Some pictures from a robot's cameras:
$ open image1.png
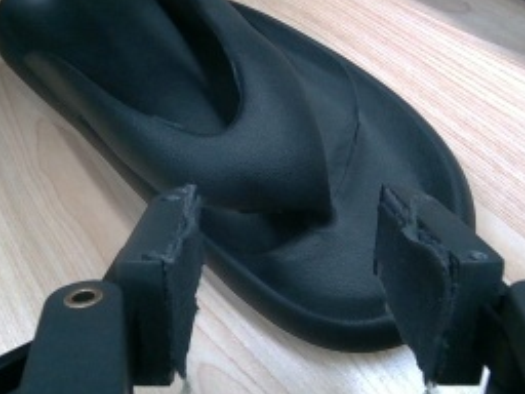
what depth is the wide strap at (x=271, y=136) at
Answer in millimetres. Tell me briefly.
The depth is 159 millimetres.
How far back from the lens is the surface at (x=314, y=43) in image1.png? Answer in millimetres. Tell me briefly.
216 millimetres, roughly.
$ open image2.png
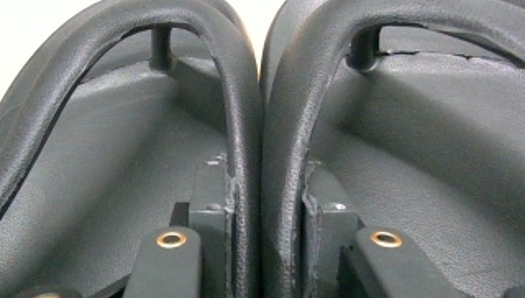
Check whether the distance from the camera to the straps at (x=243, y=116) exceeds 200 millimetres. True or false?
False.
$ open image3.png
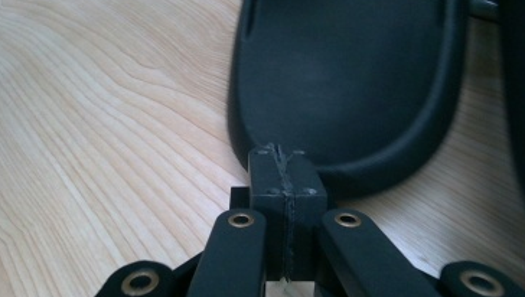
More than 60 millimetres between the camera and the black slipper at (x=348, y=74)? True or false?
True.
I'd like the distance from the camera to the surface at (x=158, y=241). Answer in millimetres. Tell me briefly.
About 127 millimetres.
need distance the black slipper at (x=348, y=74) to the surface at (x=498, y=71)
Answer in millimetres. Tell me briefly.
They're about 63 millimetres apart.
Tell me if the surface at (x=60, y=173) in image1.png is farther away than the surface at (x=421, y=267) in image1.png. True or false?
True.
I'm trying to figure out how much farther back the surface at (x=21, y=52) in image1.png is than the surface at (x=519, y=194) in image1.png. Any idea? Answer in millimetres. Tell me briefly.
Looks like 38 millimetres.
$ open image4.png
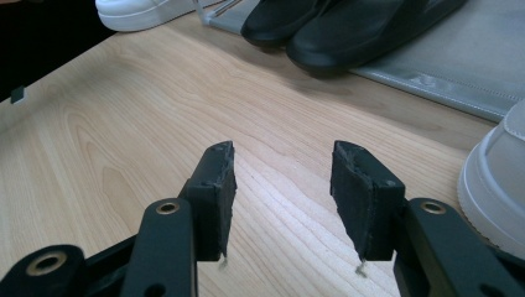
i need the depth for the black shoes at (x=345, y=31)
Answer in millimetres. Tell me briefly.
Looks like 263 millimetres.
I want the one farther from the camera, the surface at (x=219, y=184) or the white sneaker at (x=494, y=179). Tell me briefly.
My answer is the white sneaker at (x=494, y=179).
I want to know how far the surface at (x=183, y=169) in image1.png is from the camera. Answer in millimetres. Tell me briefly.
164 millimetres or so.
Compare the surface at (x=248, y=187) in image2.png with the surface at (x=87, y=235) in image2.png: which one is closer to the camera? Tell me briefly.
The surface at (x=248, y=187) in image2.png is closest.
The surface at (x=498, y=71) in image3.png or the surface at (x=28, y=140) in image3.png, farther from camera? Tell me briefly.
The surface at (x=28, y=140) in image3.png is deeper.
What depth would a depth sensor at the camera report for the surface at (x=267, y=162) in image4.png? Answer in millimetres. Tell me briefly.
It's roughly 236 millimetres from the lens.
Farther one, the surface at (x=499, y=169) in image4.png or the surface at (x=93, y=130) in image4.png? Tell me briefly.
I'd go with the surface at (x=93, y=130) in image4.png.
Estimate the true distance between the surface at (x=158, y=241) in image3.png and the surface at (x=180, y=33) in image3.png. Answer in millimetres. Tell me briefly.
Somewhere around 136 millimetres.
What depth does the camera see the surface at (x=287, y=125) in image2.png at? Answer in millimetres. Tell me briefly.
Roughly 90 millimetres from the viewpoint.
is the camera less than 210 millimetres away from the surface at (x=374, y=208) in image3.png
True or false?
True.
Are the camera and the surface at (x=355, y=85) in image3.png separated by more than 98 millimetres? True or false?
True.
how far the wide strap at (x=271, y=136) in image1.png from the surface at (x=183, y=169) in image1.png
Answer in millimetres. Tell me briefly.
It comes to 35 millimetres.
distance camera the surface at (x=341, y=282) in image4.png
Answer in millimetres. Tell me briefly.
Approximately 166 millimetres.
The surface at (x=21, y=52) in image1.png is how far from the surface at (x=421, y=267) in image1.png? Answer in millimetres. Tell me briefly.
It's about 229 millimetres.
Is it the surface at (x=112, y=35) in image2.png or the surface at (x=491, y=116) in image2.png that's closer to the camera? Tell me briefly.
The surface at (x=112, y=35) in image2.png is nearer.
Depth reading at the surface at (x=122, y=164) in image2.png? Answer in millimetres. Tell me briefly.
Roughly 138 millimetres from the viewpoint.
